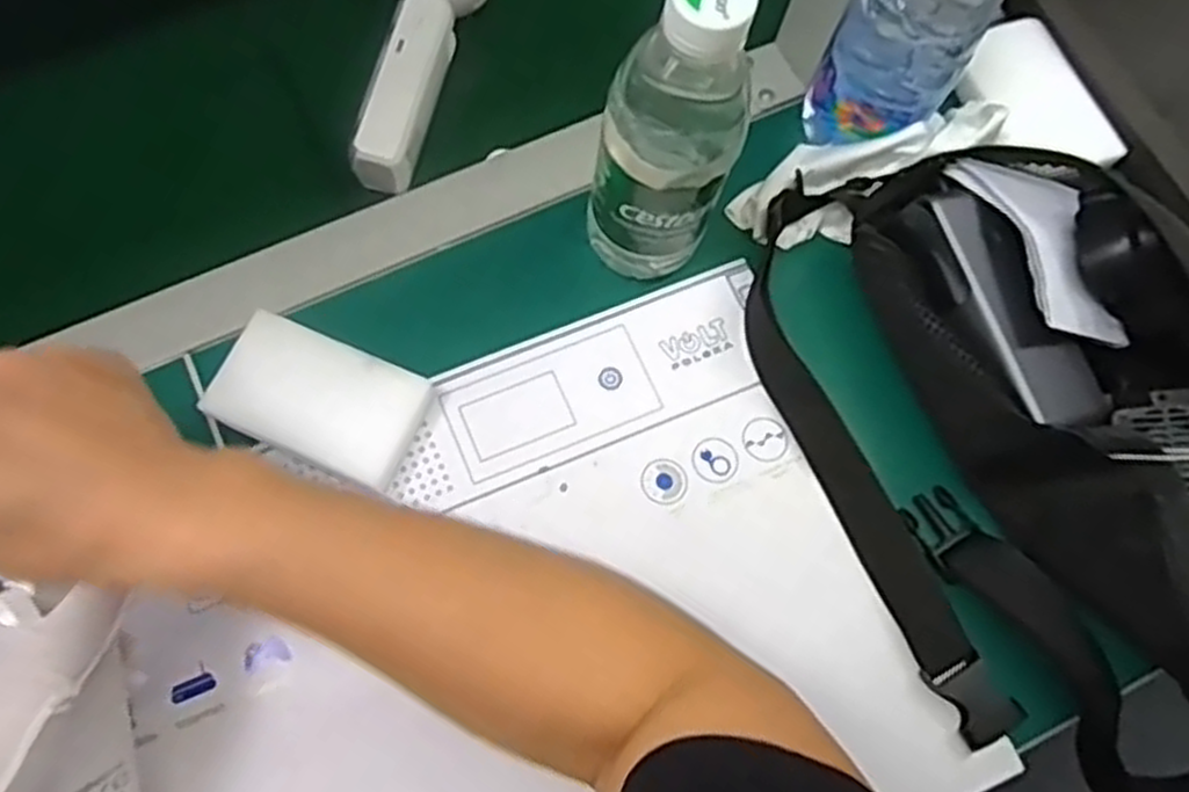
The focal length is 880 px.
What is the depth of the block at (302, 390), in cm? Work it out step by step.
Opposite edges: (226, 357), (412, 442)
Physical size ≈ 10.3 cm
Apparent size = √((412 - 226)² + (442 - 357)²) = 205 px
Depth = focal length × physical size / apparent size = 880 × 10.3 / 205 = 44.2 cm
